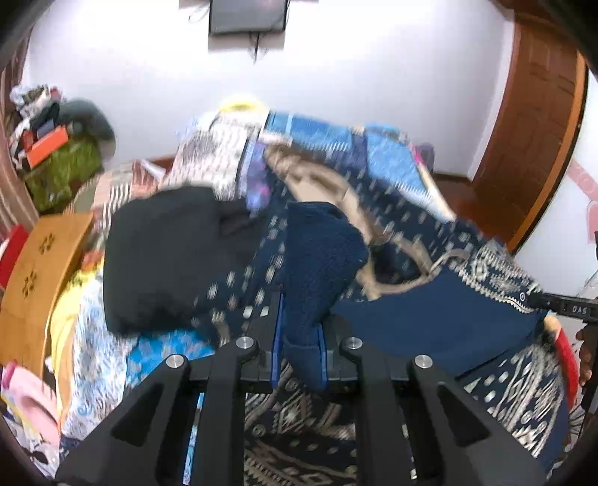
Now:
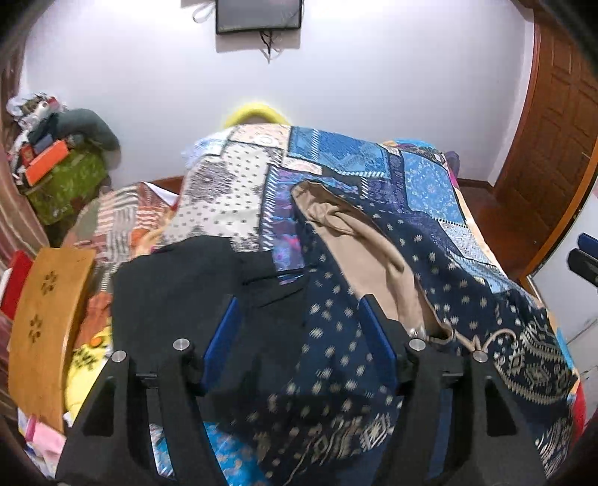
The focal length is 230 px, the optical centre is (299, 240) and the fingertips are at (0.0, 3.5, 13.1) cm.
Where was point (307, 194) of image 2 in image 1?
[276, 153]
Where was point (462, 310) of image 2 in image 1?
[404, 225]
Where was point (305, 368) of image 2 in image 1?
[261, 257]
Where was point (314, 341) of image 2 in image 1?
[270, 240]
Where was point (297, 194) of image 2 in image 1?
[268, 154]
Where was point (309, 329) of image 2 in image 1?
[267, 234]
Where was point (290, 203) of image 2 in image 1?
[262, 163]
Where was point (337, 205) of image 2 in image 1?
[299, 155]
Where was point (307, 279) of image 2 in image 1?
[270, 207]
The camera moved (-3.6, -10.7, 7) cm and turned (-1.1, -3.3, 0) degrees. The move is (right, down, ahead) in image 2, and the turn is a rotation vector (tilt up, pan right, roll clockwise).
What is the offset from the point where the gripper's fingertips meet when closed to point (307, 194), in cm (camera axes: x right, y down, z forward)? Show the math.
Match in image 1: (276, 153)
Lens distortion: too large to triangulate
Depth by eye: about 36.2 cm
Right of the camera: about 1.3 cm
Down from the camera: about -7.5 cm
From the fingertips = (right, down, depth) - fingertips = (1.3, -7.5, 36.2) - (0.0, 3.5, 13.1) = (1.3, -11.0, 23.1) cm
Between the fingers? no
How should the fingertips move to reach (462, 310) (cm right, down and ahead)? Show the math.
Match in image 1: (404, 225)
Lens distortion: too large to triangulate
Depth by eye: about 21.1 cm
Right of the camera: about 19.1 cm
Down from the camera: about 8.2 cm
From the fingertips = (right, down, depth) - fingertips = (19.1, 8.2, 21.1) - (0.0, 3.5, 13.1) = (19.1, 4.7, 8.0) cm
Between the fingers? no
